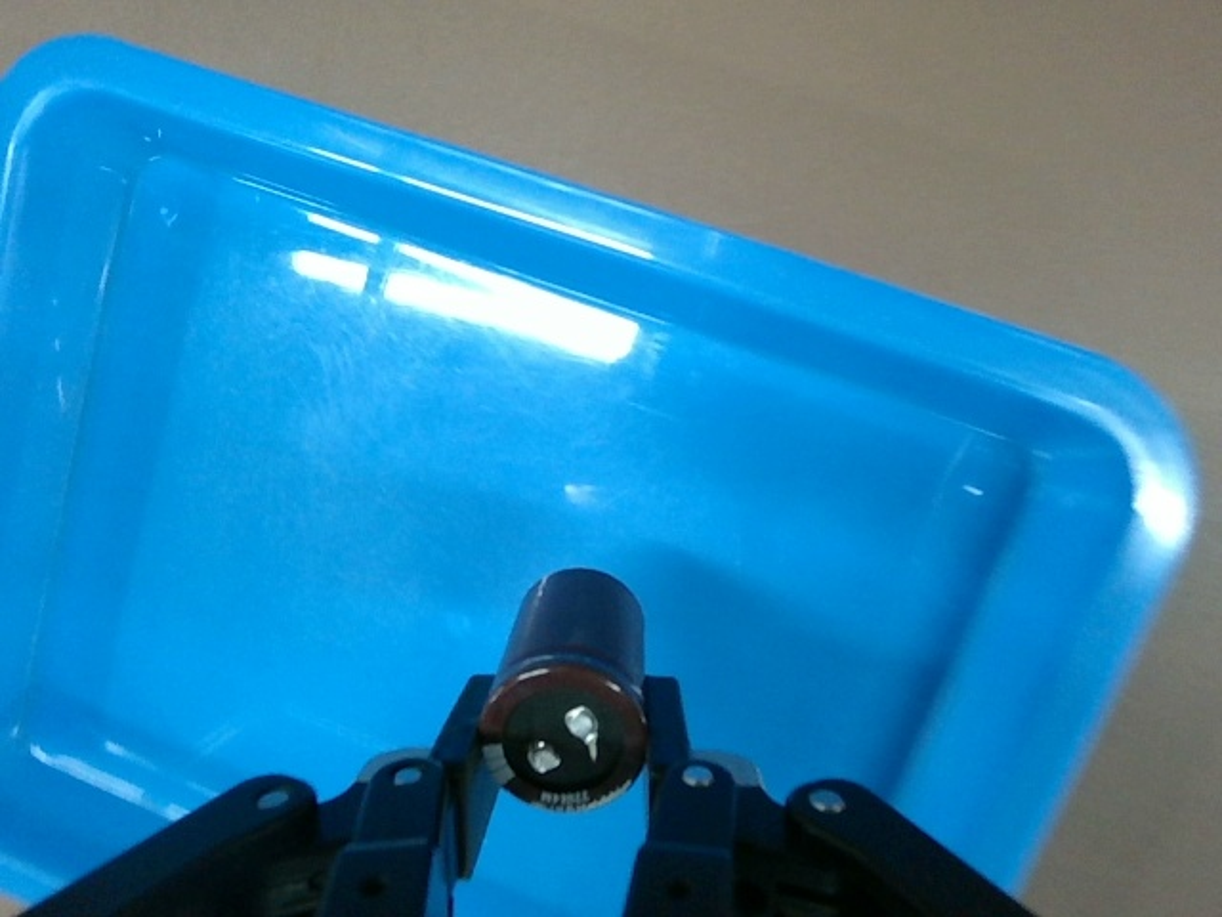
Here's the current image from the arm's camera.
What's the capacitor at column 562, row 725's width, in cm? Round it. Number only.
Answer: 3
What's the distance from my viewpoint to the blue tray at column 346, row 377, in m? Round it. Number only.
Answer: 0.22
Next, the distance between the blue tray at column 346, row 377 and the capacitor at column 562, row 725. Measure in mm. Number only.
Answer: 139
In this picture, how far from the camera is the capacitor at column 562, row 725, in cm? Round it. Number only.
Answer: 13
